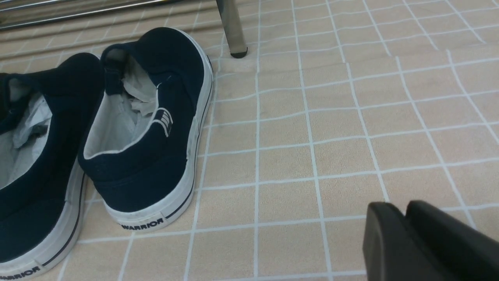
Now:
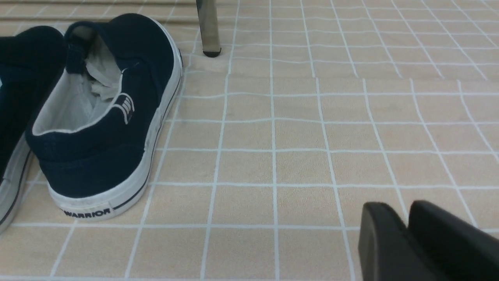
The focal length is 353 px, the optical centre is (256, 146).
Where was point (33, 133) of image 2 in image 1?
[85, 157]
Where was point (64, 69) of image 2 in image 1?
[104, 92]
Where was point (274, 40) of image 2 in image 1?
[299, 30]
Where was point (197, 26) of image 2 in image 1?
[221, 29]
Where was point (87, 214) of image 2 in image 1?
[142, 226]
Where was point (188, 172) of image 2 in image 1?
[230, 174]
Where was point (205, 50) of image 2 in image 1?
[232, 52]
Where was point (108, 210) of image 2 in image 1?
[161, 220]
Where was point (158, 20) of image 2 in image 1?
[184, 29]
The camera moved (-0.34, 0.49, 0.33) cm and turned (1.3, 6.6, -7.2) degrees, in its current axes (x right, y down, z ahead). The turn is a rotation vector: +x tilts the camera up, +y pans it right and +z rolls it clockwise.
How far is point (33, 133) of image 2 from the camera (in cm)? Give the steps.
Match in image 1: (85, 157)
Lens distortion: small
With the camera's turn undone = (85, 157) rotated by (-1.3, -6.6, 7.2) degrees = (31, 140)
Shift in y = 140 - 133 = 7 px, too small to triangulate
Depth ≈ 22.4 cm
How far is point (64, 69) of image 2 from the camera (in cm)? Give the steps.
Match in image 1: (104, 92)
Lens distortion: small
With the camera's turn undone = (104, 92) rotated by (-1.3, -6.6, 7.2) degrees = (62, 75)
Shift in y = 75 - 69 = 6 px, too small to triangulate
Depth ≈ 30.0 cm
